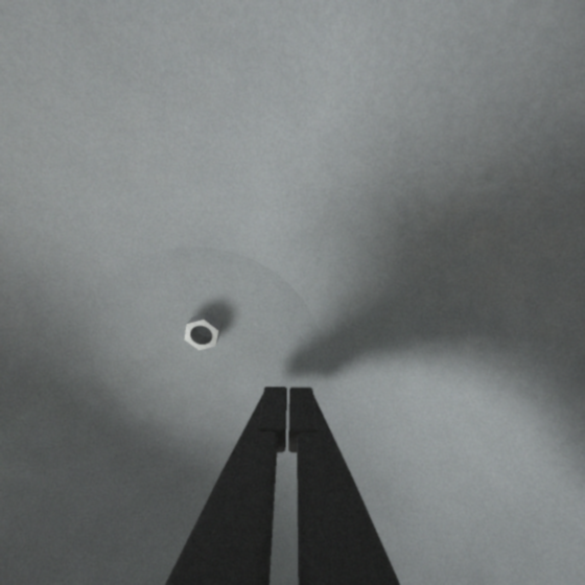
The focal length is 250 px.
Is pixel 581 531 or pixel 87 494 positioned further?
pixel 87 494

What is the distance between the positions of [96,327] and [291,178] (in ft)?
0.25

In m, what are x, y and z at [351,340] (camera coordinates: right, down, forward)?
(0.020, 0.016, 0.085)

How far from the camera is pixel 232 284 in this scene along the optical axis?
0.08 meters

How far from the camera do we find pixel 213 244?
0.07 m

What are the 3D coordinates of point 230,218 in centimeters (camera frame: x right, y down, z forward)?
(-1.7, -2.0, 7.0)

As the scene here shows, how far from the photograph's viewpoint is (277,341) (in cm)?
8.6

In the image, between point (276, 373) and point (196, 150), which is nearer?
point (196, 150)

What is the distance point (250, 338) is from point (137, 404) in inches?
2.00

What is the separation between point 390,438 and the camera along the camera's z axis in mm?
88

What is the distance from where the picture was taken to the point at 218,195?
0.220 ft

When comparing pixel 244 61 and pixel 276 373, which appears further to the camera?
pixel 276 373

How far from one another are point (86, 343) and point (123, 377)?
0.02 meters

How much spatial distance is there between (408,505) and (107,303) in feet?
0.38

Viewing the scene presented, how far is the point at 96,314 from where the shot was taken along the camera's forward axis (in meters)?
0.08

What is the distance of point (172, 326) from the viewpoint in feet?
0.27

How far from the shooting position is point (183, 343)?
85 millimetres
